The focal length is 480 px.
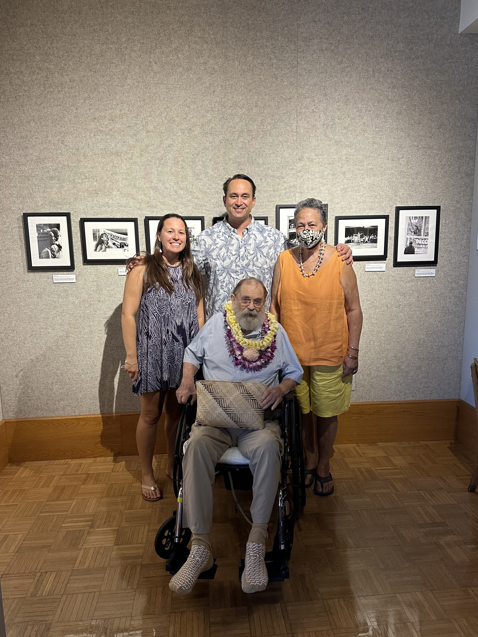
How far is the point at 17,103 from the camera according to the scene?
333cm

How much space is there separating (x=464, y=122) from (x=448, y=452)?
2.55 metres

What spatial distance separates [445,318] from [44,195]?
10.6 ft

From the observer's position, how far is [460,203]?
374 cm

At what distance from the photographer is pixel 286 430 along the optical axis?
241 centimetres

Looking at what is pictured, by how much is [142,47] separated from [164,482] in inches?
119

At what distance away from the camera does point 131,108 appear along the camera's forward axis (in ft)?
11.2

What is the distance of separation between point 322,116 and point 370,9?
2.66ft

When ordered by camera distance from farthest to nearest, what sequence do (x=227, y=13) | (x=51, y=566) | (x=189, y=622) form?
1. (x=227, y=13)
2. (x=51, y=566)
3. (x=189, y=622)

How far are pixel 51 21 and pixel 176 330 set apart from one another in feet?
7.55

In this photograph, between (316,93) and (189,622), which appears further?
(316,93)

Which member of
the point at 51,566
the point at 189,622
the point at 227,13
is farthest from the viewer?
the point at 227,13

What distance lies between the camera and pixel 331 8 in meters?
3.42

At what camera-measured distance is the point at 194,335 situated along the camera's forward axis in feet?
9.89

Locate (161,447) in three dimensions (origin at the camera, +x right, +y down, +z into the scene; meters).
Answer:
(-0.62, 1.02, 3.77)

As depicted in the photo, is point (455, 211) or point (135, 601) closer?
point (135, 601)

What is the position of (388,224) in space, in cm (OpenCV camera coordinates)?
(116, -73, 370)

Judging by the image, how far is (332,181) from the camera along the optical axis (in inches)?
142

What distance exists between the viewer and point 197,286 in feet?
9.92

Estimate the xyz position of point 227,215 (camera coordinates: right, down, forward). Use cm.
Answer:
(-7, -66, 307)

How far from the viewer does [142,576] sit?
237cm

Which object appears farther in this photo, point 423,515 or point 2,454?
point 2,454

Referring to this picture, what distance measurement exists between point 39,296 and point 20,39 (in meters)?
1.77
